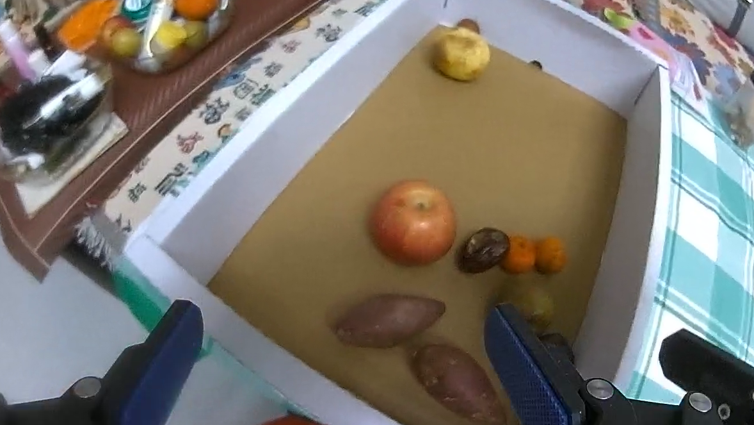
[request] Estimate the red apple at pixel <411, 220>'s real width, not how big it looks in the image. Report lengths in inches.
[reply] 2.6 inches
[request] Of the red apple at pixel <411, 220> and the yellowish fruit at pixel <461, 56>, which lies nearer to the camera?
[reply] the red apple
